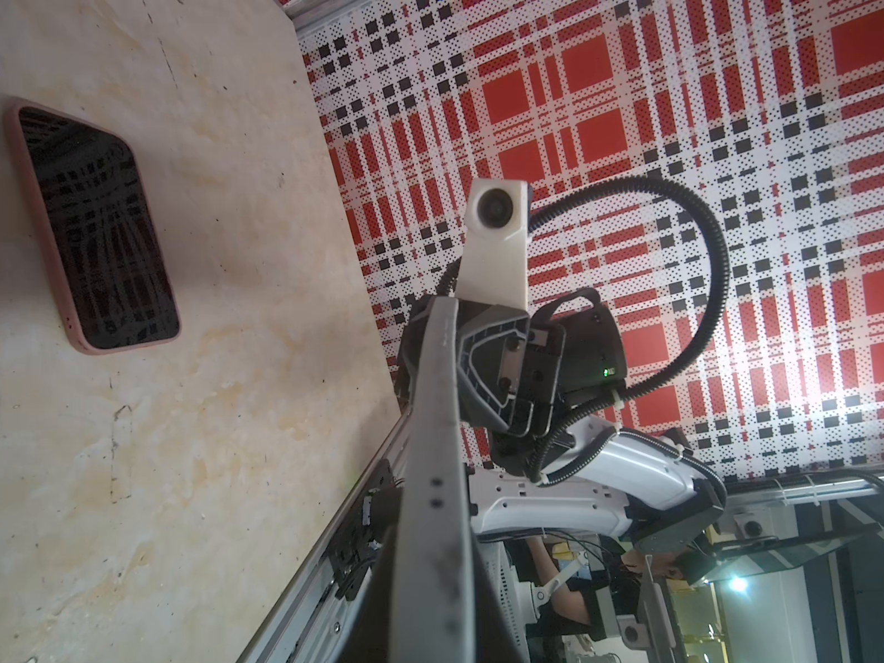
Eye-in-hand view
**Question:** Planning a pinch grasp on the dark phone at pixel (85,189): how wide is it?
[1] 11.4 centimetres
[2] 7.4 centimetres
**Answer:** [2] 7.4 centimetres

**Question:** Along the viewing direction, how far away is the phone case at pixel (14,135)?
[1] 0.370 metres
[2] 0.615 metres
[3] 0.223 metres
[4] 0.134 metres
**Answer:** [3] 0.223 metres

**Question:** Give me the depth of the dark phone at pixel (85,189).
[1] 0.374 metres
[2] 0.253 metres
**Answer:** [2] 0.253 metres

